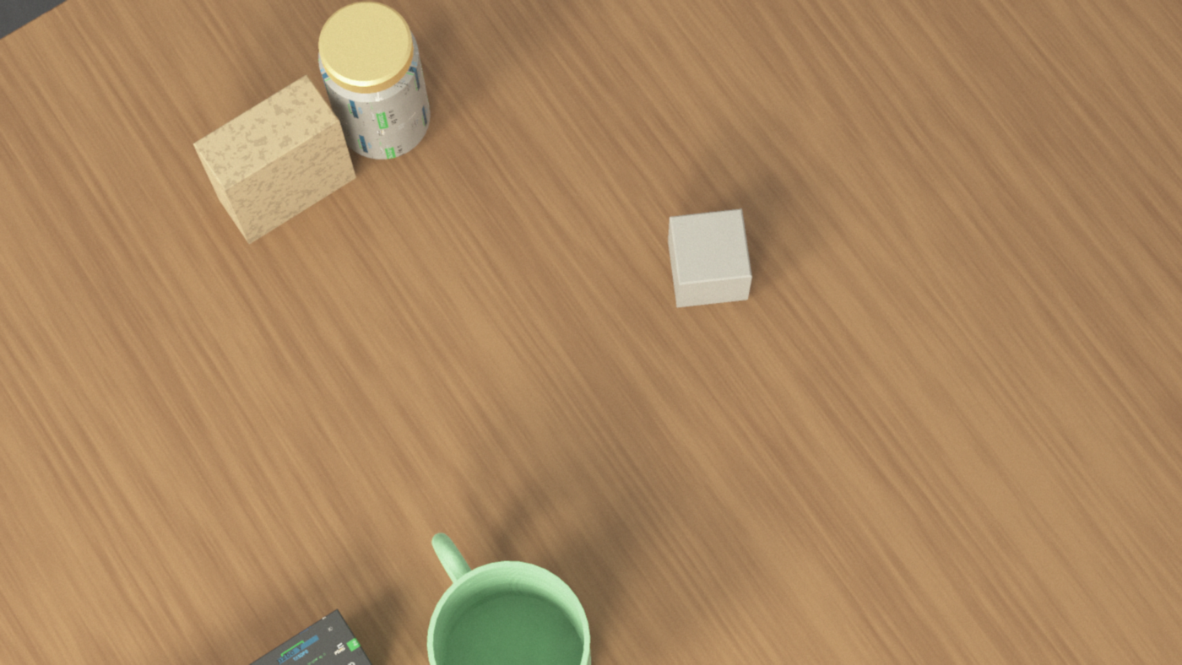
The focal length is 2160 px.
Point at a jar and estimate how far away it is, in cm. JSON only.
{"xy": [374, 79], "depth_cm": 127.1}
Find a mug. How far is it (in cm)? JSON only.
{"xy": [505, 615], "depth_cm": 128.3}
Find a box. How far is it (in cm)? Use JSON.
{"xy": [277, 159], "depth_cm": 128.2}
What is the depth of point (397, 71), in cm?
127.4
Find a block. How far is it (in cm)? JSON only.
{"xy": [709, 257], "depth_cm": 130.9}
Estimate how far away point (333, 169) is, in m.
1.342
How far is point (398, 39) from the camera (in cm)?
127.9
